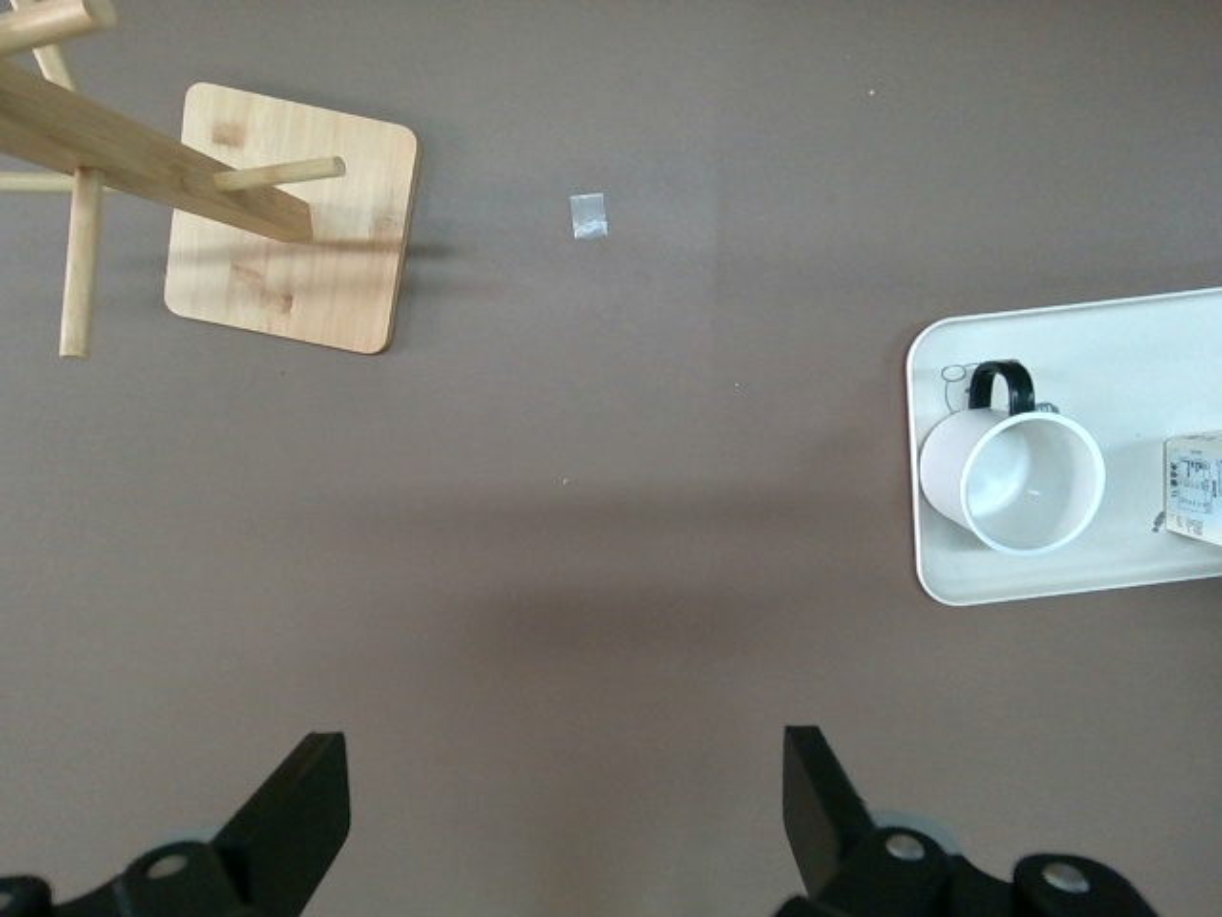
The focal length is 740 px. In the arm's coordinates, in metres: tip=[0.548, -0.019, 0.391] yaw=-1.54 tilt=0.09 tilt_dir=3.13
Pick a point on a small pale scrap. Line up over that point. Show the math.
Small pale scrap: pixel (587, 209)
Going straight down, the gripper lands at: (605, 458)
Gap right in the picture ≈ -0.009 m
Gap up in the picture ≈ 0.179 m
Picture right, in the arm's axes = (cos(yaw), sin(yaw)) = (cos(-1.54), sin(-1.54)) = (0.031, -1.000)
Picture up, in the arm's axes = (-sin(yaw), cos(yaw)) = (1.000, 0.031)
Move = gap right × picture right + gap up × picture up = -0.009 × (0.031, -1.000) + 0.179 × (1.000, 0.031) = (0.179, 0.015) m
Target = tip + move = (0.548, -0.019) + (0.179, 0.015) = (0.727, -0.004) m
Length of the move = √(0.179² + 0.015²) = 0.180 m
Lined up to begin with (within 0.02 m)? 0.180 ≥ 0.02, so no
